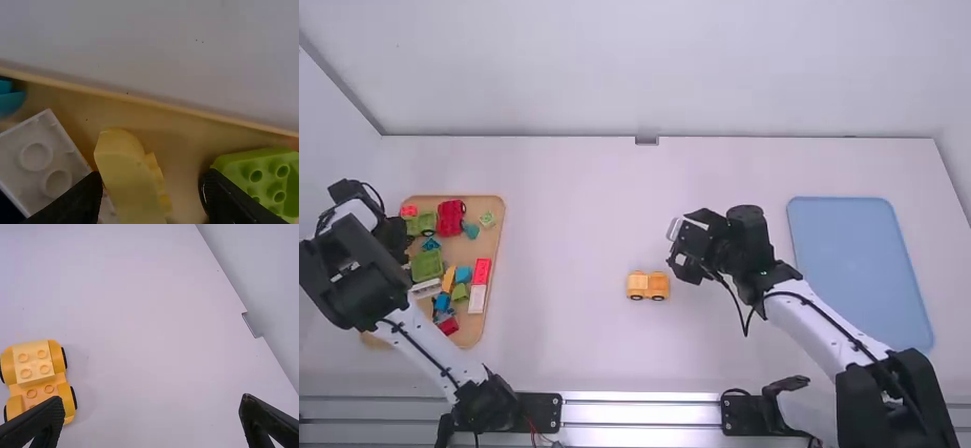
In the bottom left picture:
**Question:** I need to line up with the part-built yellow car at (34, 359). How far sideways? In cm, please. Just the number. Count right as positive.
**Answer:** -11.6

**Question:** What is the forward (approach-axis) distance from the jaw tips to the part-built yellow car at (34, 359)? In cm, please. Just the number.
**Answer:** 8.2

